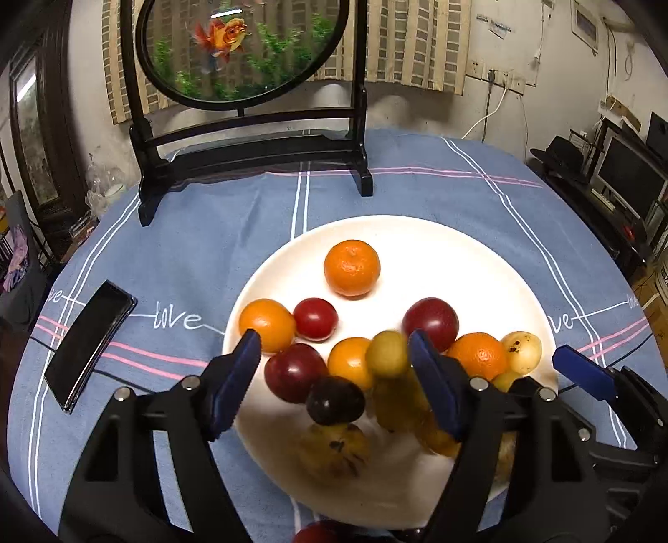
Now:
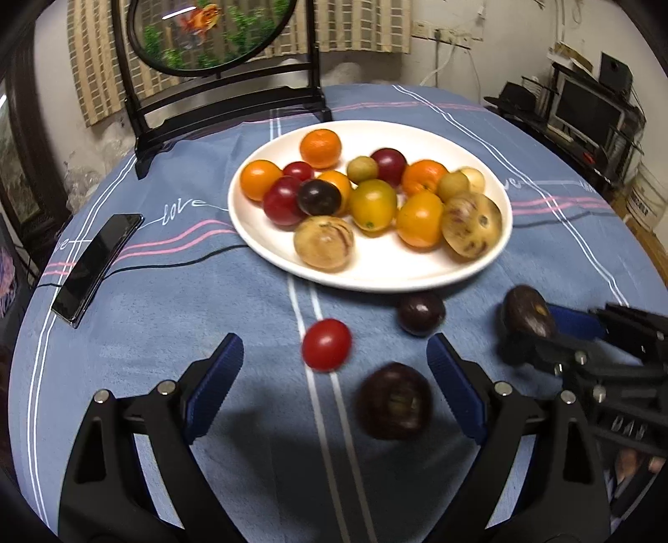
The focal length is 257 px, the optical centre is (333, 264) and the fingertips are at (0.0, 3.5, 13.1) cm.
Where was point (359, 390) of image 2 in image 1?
out of view
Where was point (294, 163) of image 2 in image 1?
[313, 302]
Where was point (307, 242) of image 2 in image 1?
[312, 466]
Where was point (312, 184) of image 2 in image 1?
[328, 388]
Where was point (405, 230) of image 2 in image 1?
[430, 444]
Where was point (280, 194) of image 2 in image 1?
[286, 371]
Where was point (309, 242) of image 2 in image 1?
[314, 468]
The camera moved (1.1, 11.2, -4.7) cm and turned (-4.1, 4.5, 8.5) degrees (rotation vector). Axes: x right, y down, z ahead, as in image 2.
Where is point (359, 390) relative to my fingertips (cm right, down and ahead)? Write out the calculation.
Same point in image 1: out of view, so can't triangulate
Depth ≈ 11.6 cm
Right of the camera ≈ 1.3 cm
Down from the camera ≈ 6.2 cm
From the fingertips = (right, down, depth) − fingertips = (1.3, 6.2, 11.6) − (0.0, 3.5, 13.1) = (1.3, 2.7, -1.5) cm
Between the fingers? no
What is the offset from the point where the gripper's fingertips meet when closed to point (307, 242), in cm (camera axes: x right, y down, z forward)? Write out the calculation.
Same point in image 1: (312, 466)
Lens distortion: too large to triangulate
Depth ≈ 15.7 cm
Right of the camera = (x − centre x) × depth ÷ focal length = (307 − 333) × 15.7 ÷ 257 = -1.6 cm
Down from the camera = (y − centre y) × depth ÷ focal length = (242 − 264) × 15.7 ÷ 257 = -1.3 cm
From the fingertips = (right, down, depth) − fingertips = (-1.6, -1.3, 15.7) − (0.0, 3.5, 13.1) = (-1.6, -4.8, 2.6) cm
Between the fingers? no
